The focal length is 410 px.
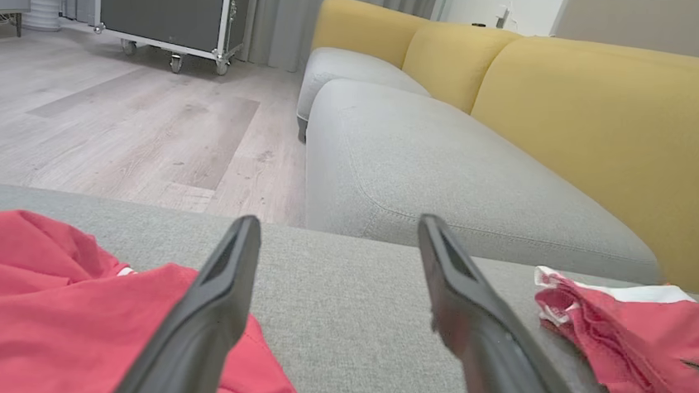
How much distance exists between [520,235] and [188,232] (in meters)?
0.480

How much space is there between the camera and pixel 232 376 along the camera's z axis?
0.186m

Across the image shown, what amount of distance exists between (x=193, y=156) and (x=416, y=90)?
97.5 centimetres

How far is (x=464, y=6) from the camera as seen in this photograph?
2689 millimetres

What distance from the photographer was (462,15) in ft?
8.799

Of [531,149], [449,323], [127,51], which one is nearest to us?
[449,323]

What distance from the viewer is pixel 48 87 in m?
1.575

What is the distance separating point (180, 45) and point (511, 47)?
1762 millimetres

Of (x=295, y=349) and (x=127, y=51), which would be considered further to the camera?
(x=127, y=51)

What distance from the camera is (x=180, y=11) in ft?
7.151

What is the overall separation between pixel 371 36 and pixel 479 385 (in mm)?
2736

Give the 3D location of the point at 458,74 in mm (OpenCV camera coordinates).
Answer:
(466, -520, 1744)

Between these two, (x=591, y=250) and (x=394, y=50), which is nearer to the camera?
(x=591, y=250)

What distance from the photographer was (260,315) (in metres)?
0.248

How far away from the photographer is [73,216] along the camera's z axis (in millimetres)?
305

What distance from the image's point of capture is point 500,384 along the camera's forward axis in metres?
0.063

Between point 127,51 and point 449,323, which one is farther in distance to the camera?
point 127,51

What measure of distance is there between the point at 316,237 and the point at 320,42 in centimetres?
249.4

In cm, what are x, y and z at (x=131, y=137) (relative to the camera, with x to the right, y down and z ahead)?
(-74.1, -19.9, 134.1)

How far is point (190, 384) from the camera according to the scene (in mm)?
62

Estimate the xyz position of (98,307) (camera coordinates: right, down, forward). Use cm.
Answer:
(-12.0, 5.3, 18.6)

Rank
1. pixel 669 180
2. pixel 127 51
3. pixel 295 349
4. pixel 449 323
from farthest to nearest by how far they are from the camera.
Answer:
pixel 127 51
pixel 669 180
pixel 295 349
pixel 449 323

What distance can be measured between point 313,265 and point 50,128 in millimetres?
1337
